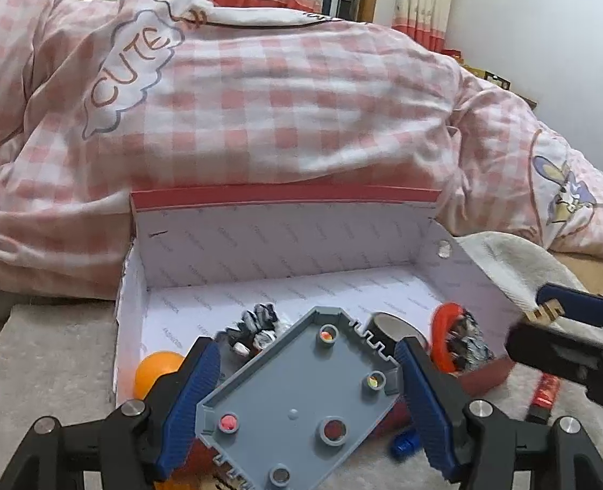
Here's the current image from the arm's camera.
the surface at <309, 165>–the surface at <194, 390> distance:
0.19 meters
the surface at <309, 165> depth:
0.25 meters
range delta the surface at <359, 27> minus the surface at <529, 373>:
0.05 meters
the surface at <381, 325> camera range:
0.22 meters
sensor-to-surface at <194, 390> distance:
0.09 meters
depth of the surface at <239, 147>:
0.23 meters
